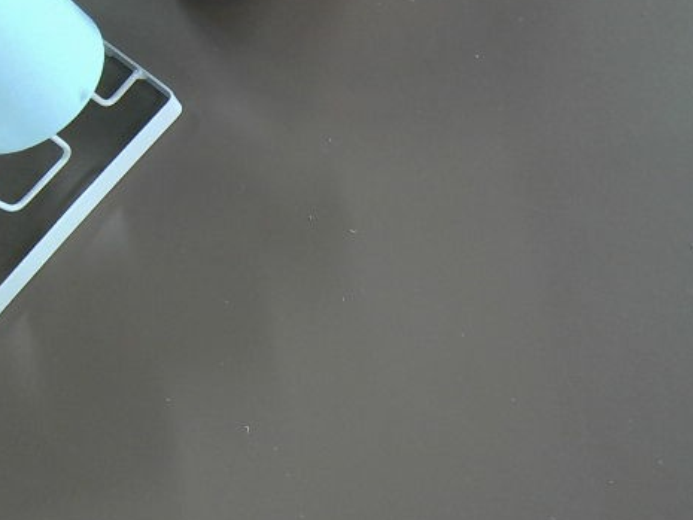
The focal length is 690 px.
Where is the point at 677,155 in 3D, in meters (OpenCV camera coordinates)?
(0.168, -0.053, 0.345)

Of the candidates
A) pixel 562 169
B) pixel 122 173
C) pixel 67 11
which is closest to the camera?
pixel 67 11

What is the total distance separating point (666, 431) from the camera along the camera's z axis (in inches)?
12.30

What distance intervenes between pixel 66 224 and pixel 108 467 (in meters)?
0.128

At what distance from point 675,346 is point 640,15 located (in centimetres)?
17.8

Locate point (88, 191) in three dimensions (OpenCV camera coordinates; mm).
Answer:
(-135, -36, 377)

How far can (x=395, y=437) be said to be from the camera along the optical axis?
1.074 ft

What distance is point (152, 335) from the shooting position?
0.355 metres

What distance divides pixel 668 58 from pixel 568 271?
12.8 cm

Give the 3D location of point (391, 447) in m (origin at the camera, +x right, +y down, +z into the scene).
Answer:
(0.021, 0.090, 0.326)

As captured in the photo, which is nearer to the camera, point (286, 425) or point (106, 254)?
point (286, 425)

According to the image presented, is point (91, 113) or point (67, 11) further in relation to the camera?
point (91, 113)

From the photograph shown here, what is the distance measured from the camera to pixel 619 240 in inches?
13.30

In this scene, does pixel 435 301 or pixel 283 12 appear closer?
pixel 435 301

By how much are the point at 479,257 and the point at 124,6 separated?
24.5 cm

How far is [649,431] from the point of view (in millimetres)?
313

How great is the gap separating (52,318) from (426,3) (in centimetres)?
25.9

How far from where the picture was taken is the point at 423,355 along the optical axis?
336mm

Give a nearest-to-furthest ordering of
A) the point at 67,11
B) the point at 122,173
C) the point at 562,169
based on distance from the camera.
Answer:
the point at 67,11
the point at 562,169
the point at 122,173

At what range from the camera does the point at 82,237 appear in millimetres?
373

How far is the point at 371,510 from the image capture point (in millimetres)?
320

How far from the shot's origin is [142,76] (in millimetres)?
390

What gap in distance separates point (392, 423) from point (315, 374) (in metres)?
0.045
